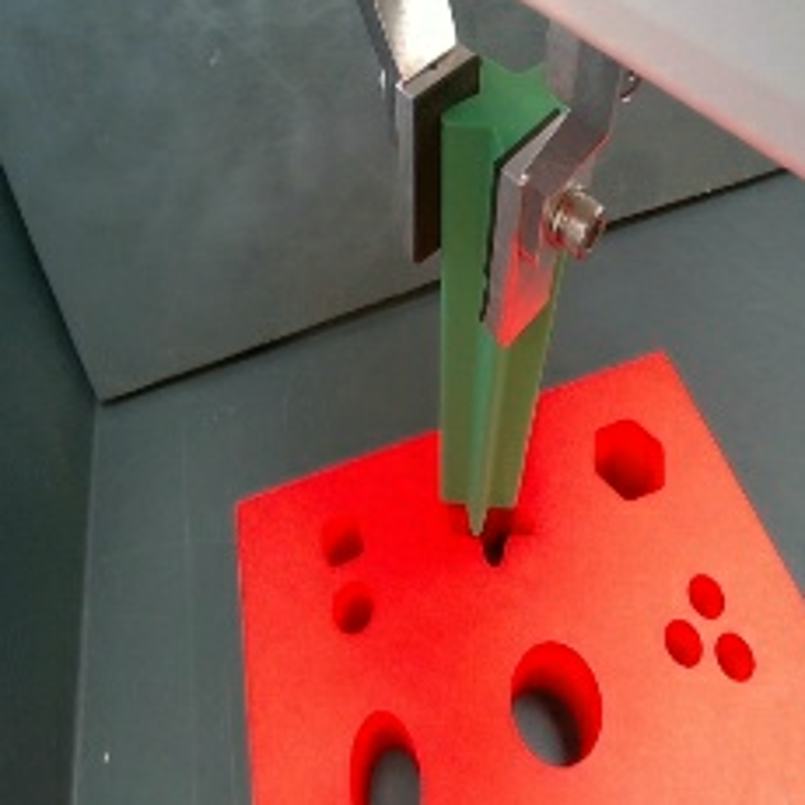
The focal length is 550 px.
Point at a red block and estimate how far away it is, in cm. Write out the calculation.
Position in the image: (635, 586)
Opposite edges: (243, 589), (796, 589)
Size in the image = 796 - 243 = 553 px
Actual size ≈ 23.6 cm
Depth = focal length · actual size / size in the image = 550 · 23.6 / 553 = 23.5 cm
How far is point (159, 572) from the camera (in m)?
0.296
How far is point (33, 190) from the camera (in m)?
0.326
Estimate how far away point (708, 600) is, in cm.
23.5
